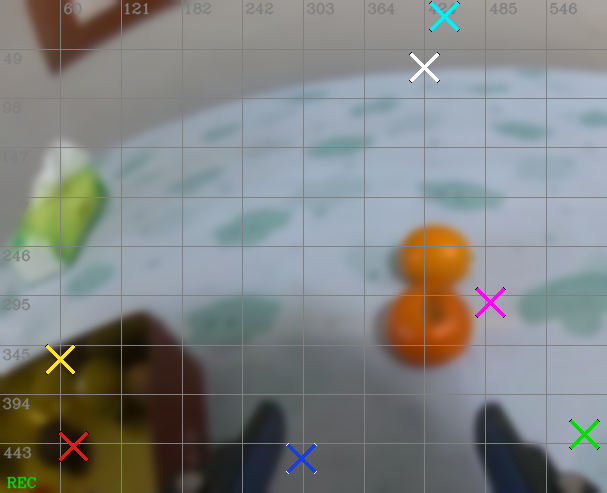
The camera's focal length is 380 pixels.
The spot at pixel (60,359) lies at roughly one hundred ninety-seven millimetres from the camera.
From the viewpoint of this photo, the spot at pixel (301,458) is one hundred fifty-seven millimetres away.
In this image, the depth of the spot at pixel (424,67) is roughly six hundred seventy-six millimetres.
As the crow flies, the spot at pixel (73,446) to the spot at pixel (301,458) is one hundred sixty-one millimetres.
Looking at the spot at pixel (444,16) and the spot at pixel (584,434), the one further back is the spot at pixel (444,16).
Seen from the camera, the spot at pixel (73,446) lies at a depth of one hundred eighty-eight millimetres.
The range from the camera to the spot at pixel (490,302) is one hundred ninety-one millimetres.
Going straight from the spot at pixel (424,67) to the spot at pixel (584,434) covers seven hundred twenty-seven millimetres.
